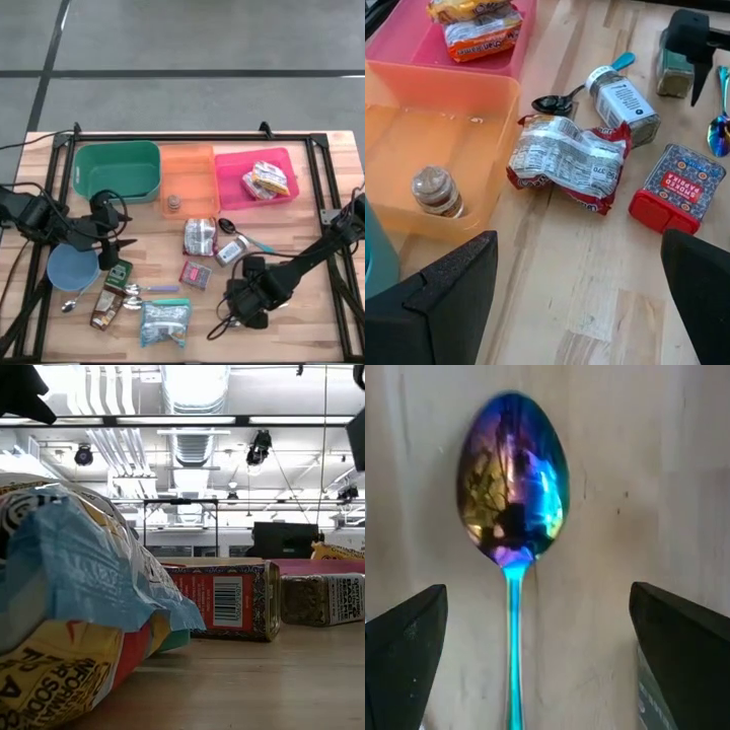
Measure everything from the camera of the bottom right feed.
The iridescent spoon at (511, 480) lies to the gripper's left.
